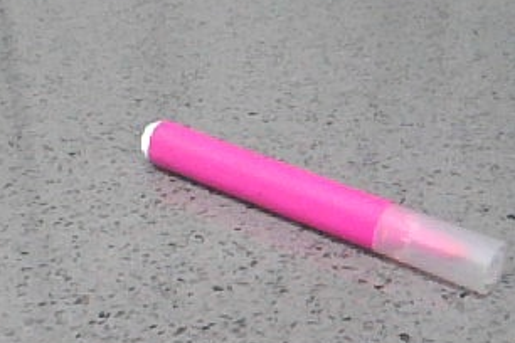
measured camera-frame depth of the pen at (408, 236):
23.6 centimetres
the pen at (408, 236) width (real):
1.6 centimetres
